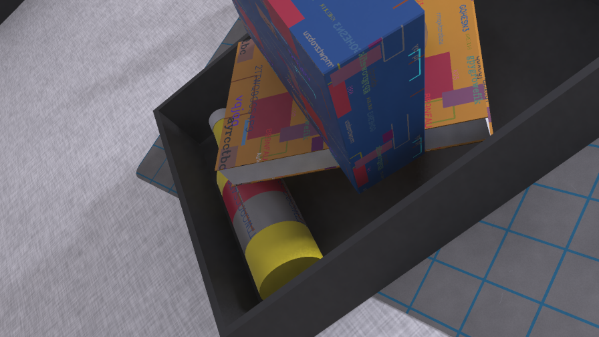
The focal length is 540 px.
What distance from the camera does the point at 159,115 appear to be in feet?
1.931

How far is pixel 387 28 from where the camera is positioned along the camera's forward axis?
271mm

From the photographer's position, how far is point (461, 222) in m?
0.409

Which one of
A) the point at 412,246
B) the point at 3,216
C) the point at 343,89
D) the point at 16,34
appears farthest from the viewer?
the point at 16,34

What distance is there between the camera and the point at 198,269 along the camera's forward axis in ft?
1.799

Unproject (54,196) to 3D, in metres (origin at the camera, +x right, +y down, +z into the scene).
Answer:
(-0.350, 0.041, 0.767)

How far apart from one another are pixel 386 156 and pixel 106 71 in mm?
639

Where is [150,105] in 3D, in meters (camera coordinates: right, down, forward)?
(-0.210, -0.089, 0.756)

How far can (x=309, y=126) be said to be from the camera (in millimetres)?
445

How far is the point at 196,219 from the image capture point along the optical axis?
1.594 ft

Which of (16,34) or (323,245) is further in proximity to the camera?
(16,34)

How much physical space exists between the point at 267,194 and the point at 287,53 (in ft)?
0.529

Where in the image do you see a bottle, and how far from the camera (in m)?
(267, 227), 0.444 m

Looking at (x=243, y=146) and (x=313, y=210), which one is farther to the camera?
(x=313, y=210)

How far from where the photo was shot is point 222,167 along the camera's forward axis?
0.464 meters

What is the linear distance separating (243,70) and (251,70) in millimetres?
11

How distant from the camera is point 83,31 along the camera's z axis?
1012mm

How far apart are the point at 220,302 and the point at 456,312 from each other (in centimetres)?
17.8
